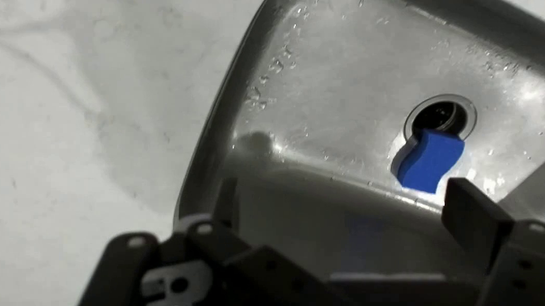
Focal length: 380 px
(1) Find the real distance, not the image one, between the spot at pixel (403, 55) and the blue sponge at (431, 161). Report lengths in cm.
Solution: 20.8 cm
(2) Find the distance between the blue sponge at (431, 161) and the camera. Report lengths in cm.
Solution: Somewhere near 67.0 cm.
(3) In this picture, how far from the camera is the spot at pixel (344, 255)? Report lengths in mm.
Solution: The camera is 613 mm from the spot at pixel (344, 255).
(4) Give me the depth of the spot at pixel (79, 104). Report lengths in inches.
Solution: Its depth is about 13.2 in.
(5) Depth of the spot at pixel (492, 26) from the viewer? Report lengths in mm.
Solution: I'd say 529 mm.
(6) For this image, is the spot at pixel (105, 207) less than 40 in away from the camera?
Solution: Yes
